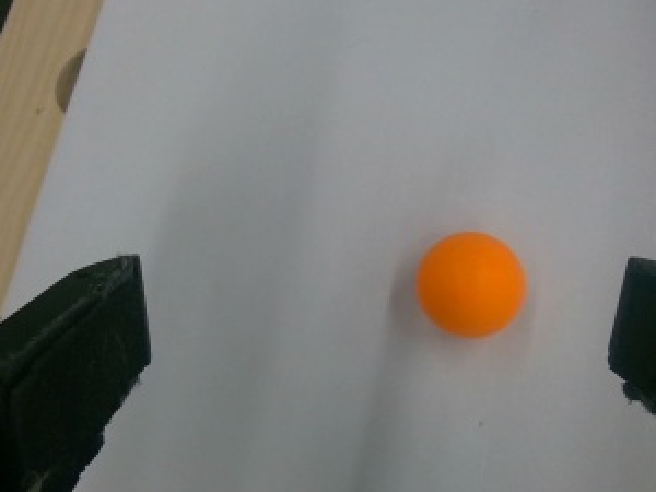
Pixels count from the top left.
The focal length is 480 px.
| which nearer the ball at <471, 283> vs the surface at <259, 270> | the ball at <471, 283> |
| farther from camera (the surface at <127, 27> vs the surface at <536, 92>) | the surface at <127, 27> |
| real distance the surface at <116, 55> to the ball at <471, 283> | 0.240 m |
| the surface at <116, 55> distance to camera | 0.277 m |
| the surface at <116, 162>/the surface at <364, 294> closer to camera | the surface at <364, 294> |
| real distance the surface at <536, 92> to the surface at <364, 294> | 0.122 m |
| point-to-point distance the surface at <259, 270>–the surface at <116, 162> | 0.106 m |
